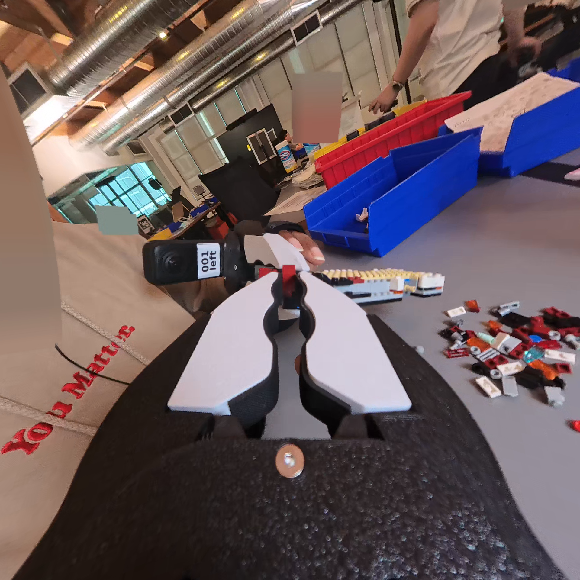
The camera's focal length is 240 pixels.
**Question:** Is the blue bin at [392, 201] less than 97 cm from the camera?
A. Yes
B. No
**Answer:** A

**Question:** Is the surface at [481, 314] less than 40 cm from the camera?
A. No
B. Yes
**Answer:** B

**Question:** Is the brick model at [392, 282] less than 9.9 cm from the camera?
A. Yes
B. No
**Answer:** B

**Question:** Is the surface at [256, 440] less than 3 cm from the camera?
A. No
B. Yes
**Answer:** A

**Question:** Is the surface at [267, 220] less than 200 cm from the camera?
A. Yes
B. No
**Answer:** A

